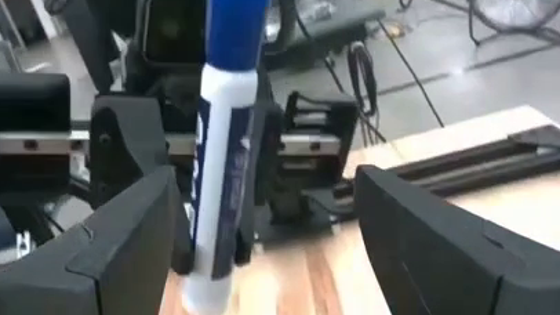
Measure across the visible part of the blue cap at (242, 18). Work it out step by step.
Actual span ≈ 1.6 cm
Edge pixels: (207, 15), (264, 21)
Span in the image = √((264 − 207)² + (21 − 15)²) = 57 px
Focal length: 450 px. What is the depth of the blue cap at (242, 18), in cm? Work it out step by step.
Depth = focal length × actual span ÷ span in the image = 450 × 1.6 ÷ 57 = 12.6 cm
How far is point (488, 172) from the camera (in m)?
0.58
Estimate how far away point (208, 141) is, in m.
0.14
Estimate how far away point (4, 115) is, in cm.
19.9
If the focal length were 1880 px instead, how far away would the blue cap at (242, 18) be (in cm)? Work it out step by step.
Depth = focal length × actual span ÷ span in the image = 1880 × 1.6 ÷ 57 = 52.8 cm
